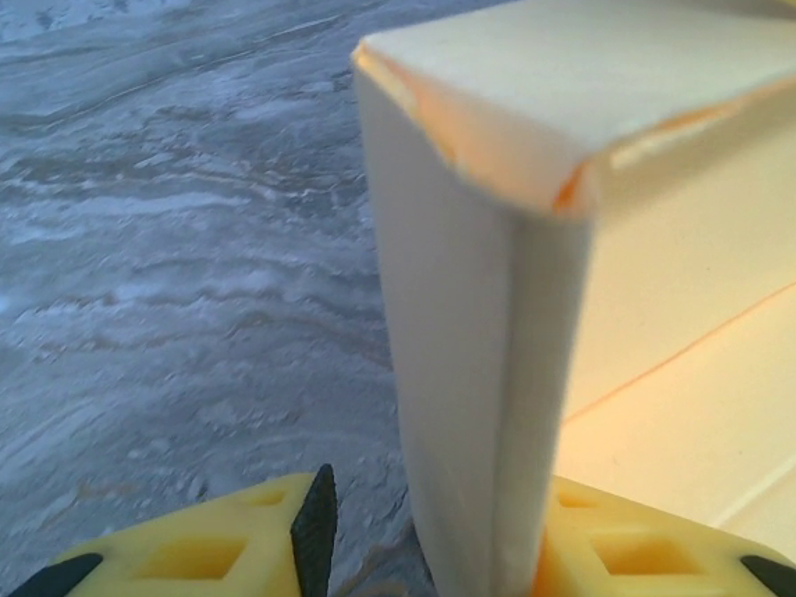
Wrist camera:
### Before approaching the paper box at pixel (651,118), how far must I move horizontally and vertically to be lined up? Reply in plain English.
Move 2.0 centimetres right and 6.5 centimetres up.

